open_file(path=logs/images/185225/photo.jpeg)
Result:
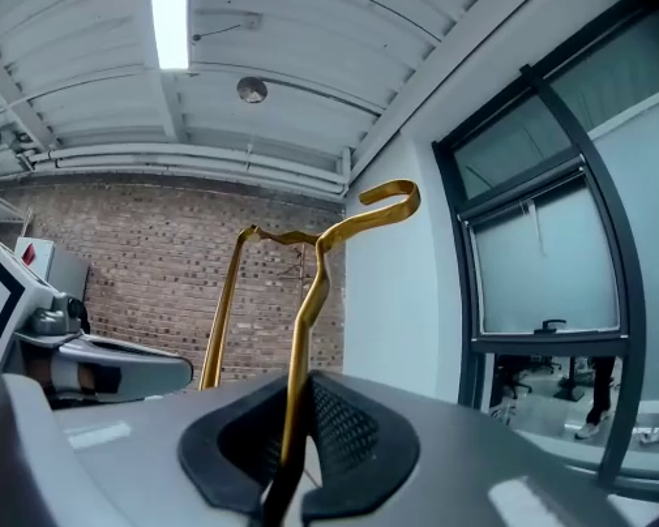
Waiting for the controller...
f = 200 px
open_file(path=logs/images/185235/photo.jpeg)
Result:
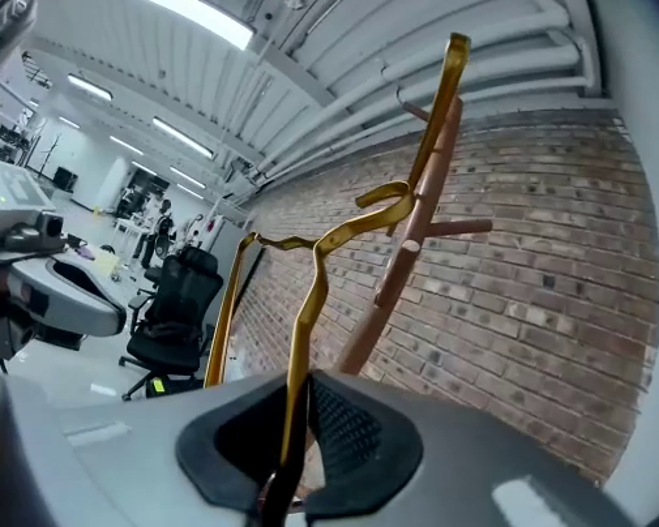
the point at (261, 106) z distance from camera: 1.83 m
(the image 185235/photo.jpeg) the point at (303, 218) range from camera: 1.72 m
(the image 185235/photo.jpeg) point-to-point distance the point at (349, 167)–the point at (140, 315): 2.02 m
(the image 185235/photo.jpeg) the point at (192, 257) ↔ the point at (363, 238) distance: 1.26 m
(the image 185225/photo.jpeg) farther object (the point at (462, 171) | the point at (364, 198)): the point at (462, 171)
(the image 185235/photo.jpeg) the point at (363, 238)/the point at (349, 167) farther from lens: the point at (349, 167)
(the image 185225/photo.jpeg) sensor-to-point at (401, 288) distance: 1.27 m
